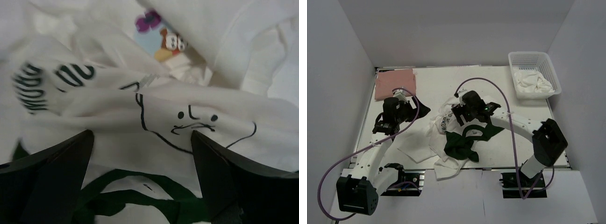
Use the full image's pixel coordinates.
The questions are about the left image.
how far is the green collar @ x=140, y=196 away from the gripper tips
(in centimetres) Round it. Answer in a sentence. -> The distance separating the green collar @ x=140, y=196 from the fingertips is 14 cm.
